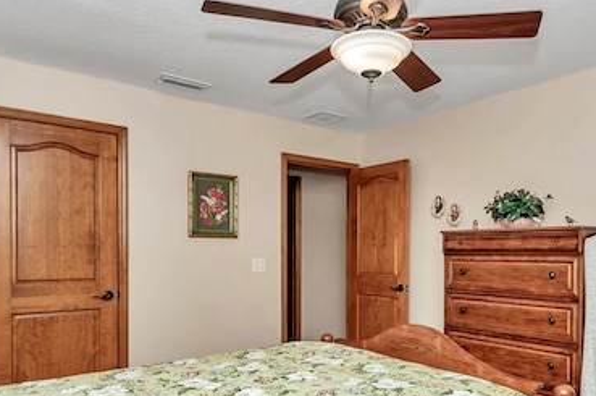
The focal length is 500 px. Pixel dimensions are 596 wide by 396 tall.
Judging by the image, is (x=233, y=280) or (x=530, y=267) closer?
(x=530, y=267)

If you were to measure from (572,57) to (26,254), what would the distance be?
3.67 m

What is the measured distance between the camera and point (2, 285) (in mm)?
3432

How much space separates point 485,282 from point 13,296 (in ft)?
10.0

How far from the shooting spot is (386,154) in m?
4.79

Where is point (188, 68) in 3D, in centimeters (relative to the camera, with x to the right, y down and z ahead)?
(-69, -82, 352)

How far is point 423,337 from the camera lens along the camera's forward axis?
2429 millimetres

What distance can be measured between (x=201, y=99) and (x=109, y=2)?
4.99ft

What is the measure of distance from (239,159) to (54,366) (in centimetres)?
203

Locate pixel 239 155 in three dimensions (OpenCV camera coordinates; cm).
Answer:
(-46, -33, 438)

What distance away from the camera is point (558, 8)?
243 centimetres

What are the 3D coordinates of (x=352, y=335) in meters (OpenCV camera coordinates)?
(0.55, 1.36, 4.84)

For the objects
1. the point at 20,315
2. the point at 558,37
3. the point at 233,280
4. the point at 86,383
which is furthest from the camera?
the point at 233,280

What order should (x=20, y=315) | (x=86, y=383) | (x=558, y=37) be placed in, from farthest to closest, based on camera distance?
(x=20, y=315) > (x=558, y=37) > (x=86, y=383)

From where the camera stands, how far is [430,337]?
2399mm

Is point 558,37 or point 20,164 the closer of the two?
point 558,37

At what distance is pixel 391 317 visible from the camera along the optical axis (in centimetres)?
439

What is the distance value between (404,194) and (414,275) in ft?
2.34

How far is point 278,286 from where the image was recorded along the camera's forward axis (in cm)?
447

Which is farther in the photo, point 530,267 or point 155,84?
point 155,84

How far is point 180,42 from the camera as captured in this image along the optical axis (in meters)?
3.12

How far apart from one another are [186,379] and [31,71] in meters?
2.48

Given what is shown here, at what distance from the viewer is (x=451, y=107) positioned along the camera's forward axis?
13.5 feet
